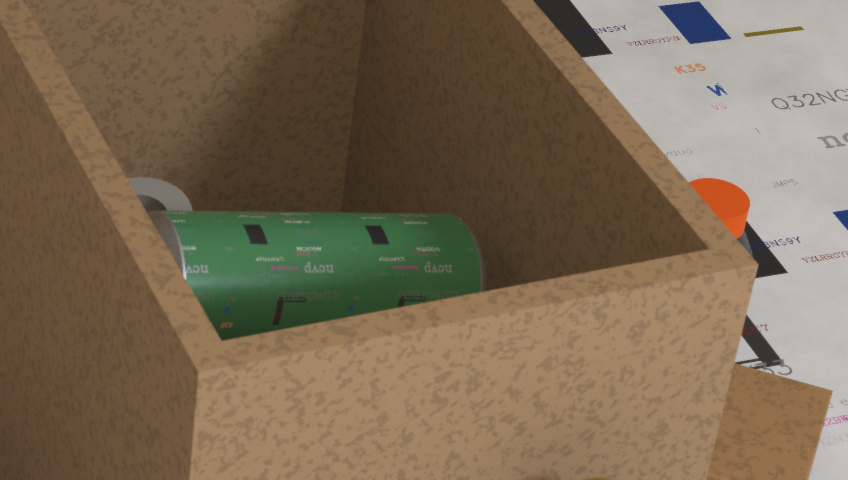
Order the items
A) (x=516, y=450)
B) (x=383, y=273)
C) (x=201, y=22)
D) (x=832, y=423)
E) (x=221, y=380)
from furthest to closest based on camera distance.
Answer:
(x=832, y=423) → (x=201, y=22) → (x=383, y=273) → (x=516, y=450) → (x=221, y=380)

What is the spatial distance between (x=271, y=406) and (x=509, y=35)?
23.1 cm

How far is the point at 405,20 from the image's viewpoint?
1.066m

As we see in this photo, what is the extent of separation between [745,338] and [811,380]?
3.8 cm

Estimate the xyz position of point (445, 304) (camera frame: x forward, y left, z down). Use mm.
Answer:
(824, -7, 21)

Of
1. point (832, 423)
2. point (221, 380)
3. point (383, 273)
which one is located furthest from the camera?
point (832, 423)

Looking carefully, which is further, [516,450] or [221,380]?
[516,450]

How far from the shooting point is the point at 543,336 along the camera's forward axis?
0.839 meters

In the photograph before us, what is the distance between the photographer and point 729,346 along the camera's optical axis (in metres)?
0.881

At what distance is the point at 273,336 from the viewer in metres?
0.801

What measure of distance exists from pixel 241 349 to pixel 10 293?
0.689ft

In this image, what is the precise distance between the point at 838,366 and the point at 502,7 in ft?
0.974

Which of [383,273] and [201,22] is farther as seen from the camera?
[201,22]

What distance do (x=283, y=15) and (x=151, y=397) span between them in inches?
11.59

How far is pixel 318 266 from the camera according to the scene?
95.2cm

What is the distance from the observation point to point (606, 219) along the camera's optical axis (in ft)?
3.053

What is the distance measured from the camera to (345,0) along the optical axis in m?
1.095

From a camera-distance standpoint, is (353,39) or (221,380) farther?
(353,39)

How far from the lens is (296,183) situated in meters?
1.145

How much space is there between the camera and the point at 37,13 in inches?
40.68

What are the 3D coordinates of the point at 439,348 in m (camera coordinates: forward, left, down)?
(0.821, -0.005, 0.035)

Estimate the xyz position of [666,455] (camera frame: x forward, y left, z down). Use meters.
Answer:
(0.902, -0.085, 0.076)

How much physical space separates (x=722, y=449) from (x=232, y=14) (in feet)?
0.901
